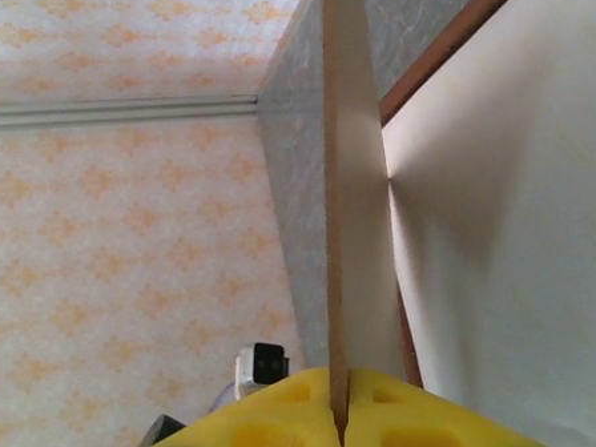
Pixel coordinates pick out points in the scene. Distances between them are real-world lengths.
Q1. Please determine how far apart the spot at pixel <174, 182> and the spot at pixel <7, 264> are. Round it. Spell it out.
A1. eleven inches

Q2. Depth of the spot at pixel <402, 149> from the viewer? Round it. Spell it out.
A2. nineteen inches

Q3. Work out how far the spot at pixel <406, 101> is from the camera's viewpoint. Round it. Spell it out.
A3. eighteen inches

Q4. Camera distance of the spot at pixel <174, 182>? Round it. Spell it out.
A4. thirty-seven inches

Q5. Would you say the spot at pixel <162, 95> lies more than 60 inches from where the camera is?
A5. no

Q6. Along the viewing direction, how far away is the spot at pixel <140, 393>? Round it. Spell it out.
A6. thirty-four inches

